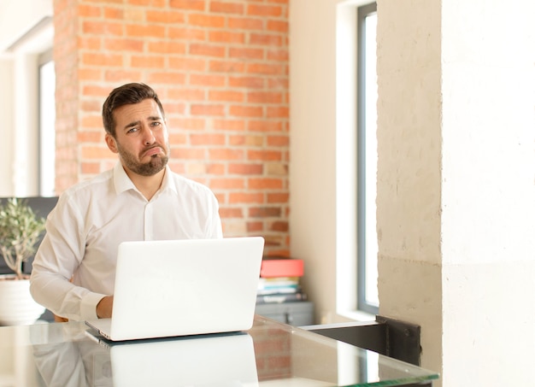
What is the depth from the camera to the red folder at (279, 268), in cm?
426.6
